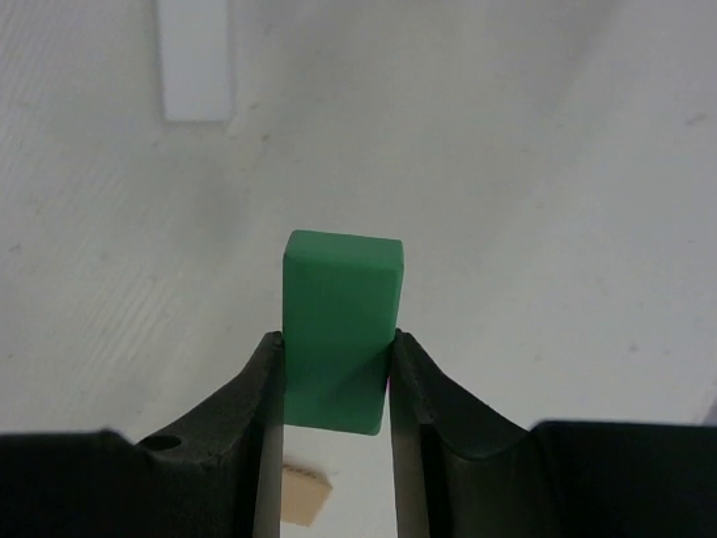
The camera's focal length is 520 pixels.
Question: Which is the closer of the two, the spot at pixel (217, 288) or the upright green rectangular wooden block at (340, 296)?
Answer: Should be the upright green rectangular wooden block at (340, 296).

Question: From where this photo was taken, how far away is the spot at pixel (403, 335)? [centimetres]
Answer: About 13.4 cm from the camera.

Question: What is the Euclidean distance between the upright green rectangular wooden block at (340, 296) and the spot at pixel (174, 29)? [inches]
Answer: ~6.1 in

